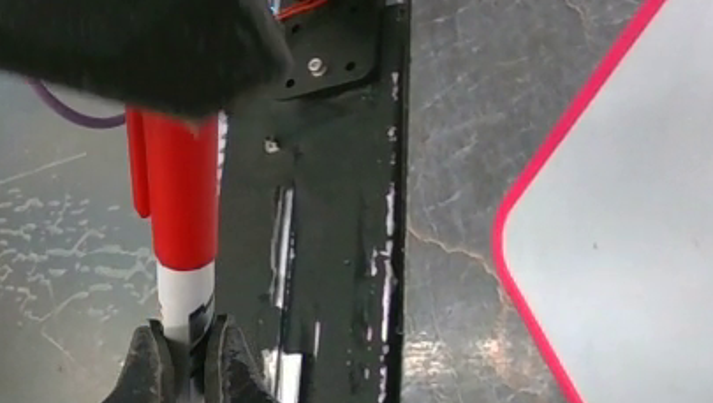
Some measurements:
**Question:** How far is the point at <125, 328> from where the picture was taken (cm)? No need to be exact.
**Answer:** 46 centimetres.

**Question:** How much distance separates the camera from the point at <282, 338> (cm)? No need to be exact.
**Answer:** 41 centimetres.

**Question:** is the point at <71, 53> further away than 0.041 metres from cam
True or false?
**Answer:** True.

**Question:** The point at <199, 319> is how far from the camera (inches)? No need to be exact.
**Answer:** 5 inches.

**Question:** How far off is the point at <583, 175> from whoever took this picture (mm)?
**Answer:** 302 millimetres.

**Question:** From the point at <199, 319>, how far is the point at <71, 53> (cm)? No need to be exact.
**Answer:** 7 centimetres.

